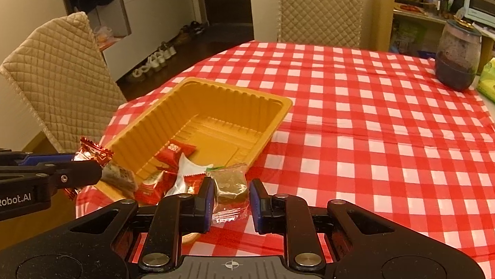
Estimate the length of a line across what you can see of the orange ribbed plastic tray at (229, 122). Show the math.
Physical span ≈ 26.2 cm
Opposite edges: (118, 134), (286, 113)
Apparent span = √((286 - 118)² + (134 - 113)²) = 169 px
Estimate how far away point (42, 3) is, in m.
1.556
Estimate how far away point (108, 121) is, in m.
1.021
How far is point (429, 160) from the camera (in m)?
0.337
